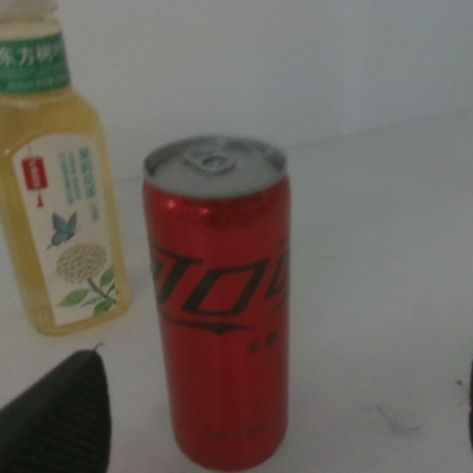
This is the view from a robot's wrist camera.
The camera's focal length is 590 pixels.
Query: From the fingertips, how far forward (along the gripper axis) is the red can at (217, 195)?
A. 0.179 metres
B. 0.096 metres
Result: B
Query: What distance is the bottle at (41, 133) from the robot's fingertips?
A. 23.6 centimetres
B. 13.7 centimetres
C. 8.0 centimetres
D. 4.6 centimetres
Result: A
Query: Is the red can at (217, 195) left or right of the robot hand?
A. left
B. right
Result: A
